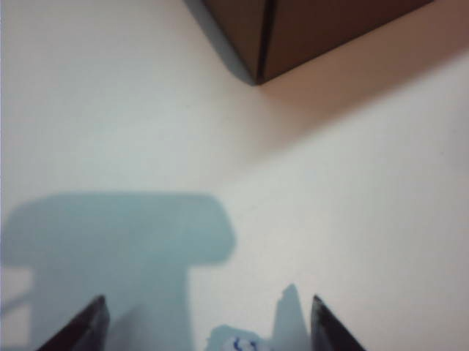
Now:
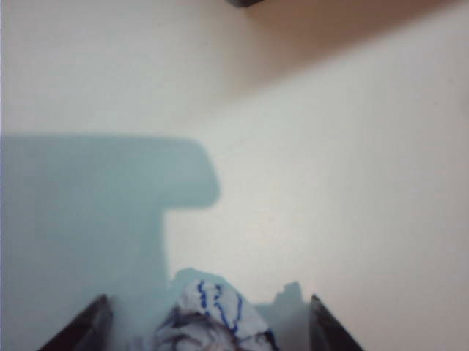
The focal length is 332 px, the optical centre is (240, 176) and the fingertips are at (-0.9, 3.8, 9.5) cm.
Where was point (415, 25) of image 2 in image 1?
[414, 84]
